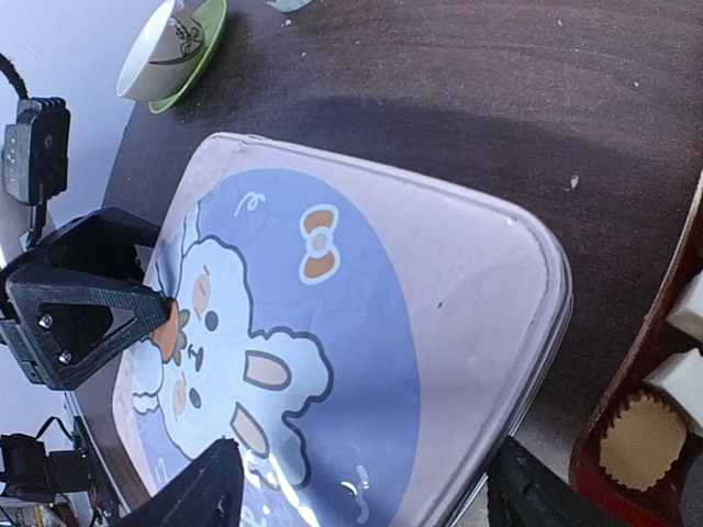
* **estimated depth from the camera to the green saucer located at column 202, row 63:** 0.300 m
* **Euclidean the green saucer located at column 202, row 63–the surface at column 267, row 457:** 0.341 m
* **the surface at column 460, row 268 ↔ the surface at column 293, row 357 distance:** 0.051 m
